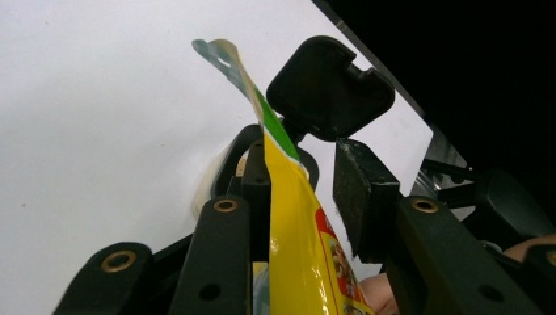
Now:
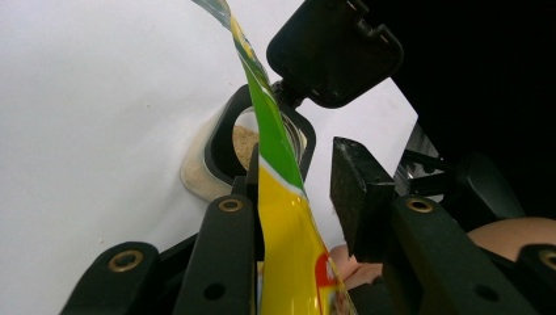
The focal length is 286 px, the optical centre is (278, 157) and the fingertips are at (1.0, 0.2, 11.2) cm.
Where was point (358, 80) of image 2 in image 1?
[356, 115]
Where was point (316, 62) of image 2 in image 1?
[313, 101]
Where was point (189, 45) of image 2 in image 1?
[199, 85]
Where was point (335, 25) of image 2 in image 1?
[327, 70]
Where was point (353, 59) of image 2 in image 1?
[348, 98]
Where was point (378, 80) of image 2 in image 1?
[376, 114]
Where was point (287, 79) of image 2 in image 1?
[288, 117]
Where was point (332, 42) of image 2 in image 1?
[326, 84]
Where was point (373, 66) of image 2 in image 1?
[368, 103]
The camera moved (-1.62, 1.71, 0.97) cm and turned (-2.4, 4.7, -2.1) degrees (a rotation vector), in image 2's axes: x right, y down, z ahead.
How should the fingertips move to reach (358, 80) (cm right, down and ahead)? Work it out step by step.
In image 1: (356, 115)
Lens distortion: small
Without the rotation = (356, 115) rotated by (2.4, -4.7, 2.1) degrees = (333, 106)
Disparity in y = 106 - 80 = 26 px
Pixels from centre = 106 - 157 = -51 px
Depth = (focal length * move down - pixels from centre * move ahead) / disparity = (286 * 1.71 - (-51) * 0.97) / 26 = (489.06 - (-49.47)) / 26 = 538.53 / 26 = 20.7 cm
Right of the camera = (x - centre x) * depth / focal length = (358 - 278) * 20.7 / 286 = 5.8 cm
Down from the camera = (y - centre y) * depth / focal length = (80 - 157) * 20.7 / 286 = -5.6 cm
From the fingertips = (right, down, depth) - fingertips = (5.8, -5.6, 20.7) - (1.0, 0.2, 11.2) = (4.8, -5.8, 9.5) cm
Would closing now pinch that exact spot? no
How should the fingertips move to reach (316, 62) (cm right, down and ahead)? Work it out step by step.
In image 1: (313, 101)
Lens distortion: small
Without the rotation = (313, 101) rotated by (2.4, -4.7, 2.1) degrees = (292, 90)
Disparity in y = 90 - 62 = 28 px
Pixels from centre = 90 - 157 = -67 px
Depth = (focal length * move down - pixels from centre * move ahead) / disparity = (286 * 1.71 - (-67) * 0.97) / 28 = (489.06 - (-64.99)) / 28 = 554.05 / 28 = 19.8 cm
Right of the camera = (x - centre x) * depth / focal length = (316 - 278) * 19.8 / 286 = 2.6 cm
Down from the camera = (y - centre y) * depth / focal length = (62 - 157) * 19.8 / 286 = -6.6 cm
From the fingertips = (right, down, depth) - fingertips = (2.6, -6.6, 19.8) - (1.0, 0.2, 11.2) = (1.6, -6.8, 8.6) cm
Would closing now pinch that exact spot? no
